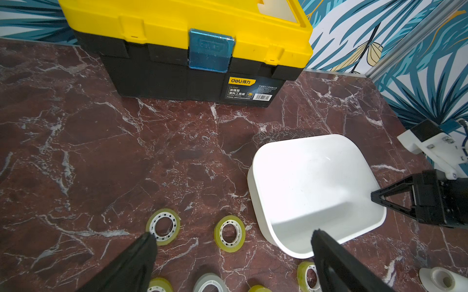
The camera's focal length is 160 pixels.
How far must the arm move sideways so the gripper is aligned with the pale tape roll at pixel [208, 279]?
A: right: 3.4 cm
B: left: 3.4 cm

B

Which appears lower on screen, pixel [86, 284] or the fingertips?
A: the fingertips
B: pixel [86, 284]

B

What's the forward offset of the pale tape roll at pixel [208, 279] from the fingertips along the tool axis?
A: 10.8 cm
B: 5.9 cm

B

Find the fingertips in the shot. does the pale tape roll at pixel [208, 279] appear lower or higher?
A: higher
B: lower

B

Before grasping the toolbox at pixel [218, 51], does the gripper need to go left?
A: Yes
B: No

A

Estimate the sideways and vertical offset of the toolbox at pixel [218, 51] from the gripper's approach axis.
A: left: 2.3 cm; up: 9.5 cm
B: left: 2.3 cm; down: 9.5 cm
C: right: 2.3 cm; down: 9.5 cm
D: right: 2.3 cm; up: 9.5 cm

A

